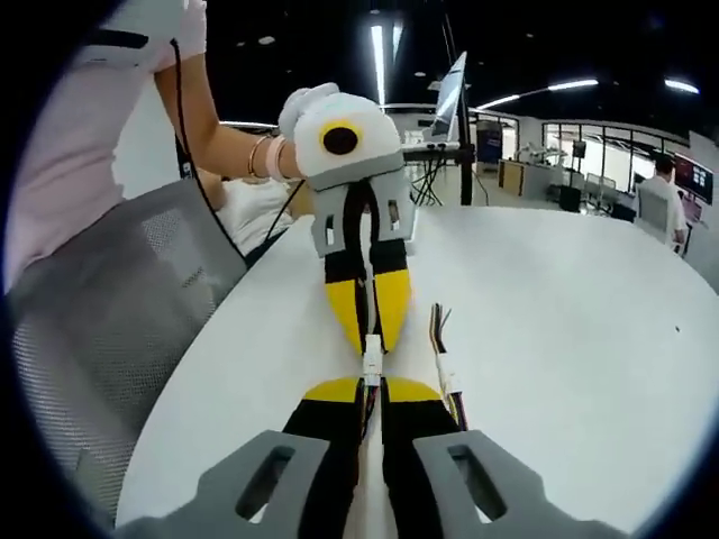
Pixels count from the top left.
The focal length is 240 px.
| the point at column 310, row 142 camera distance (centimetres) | 13.6 |
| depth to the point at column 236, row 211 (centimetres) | 73.3 |
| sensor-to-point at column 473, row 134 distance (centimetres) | 449.5 |
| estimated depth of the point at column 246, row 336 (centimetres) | 19.8 |
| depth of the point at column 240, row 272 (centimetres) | 31.0 |
